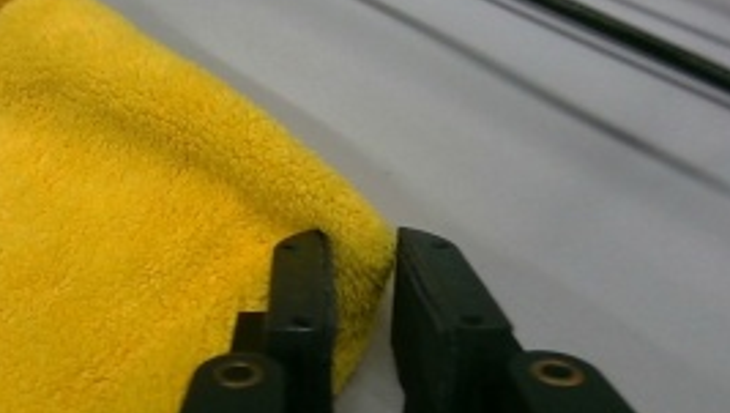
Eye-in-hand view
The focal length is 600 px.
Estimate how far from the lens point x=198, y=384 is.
6 centimeters
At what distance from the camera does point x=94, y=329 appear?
9 centimeters
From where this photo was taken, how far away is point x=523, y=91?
15 centimeters
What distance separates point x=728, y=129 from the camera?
14 centimeters
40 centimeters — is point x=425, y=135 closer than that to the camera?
yes
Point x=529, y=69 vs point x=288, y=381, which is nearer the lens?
point x=288, y=381
